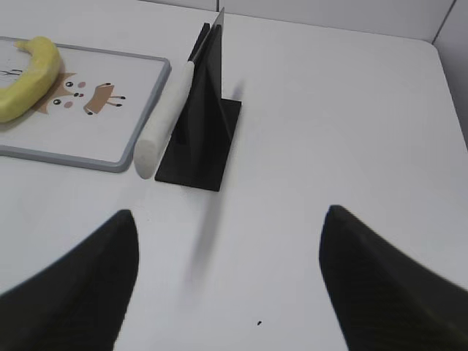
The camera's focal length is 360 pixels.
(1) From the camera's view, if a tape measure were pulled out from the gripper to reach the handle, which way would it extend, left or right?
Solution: left
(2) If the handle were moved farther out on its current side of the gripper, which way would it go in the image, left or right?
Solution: left
